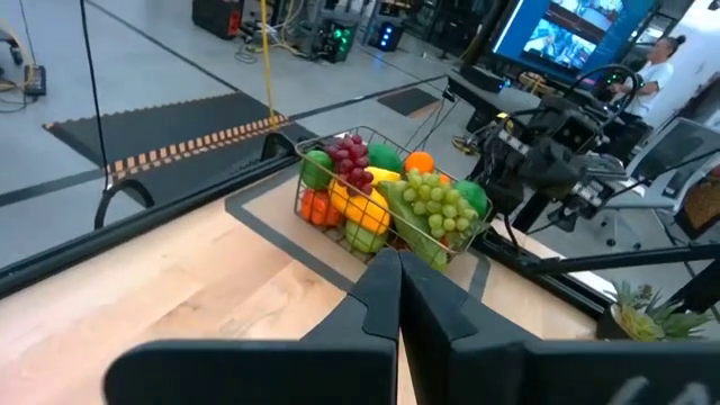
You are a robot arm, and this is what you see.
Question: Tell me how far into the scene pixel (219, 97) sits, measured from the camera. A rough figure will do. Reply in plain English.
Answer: From where the picture was taken, pixel (219, 97) is about 109 inches away.

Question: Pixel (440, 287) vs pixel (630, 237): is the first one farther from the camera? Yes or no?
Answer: no

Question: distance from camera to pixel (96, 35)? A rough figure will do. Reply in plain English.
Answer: The camera sees pixel (96, 35) at a depth of 113 inches.

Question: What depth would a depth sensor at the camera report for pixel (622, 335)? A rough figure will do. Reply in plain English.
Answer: Seen from the camera, pixel (622, 335) lies at a depth of 23 inches.

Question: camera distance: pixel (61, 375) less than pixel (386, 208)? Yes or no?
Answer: yes

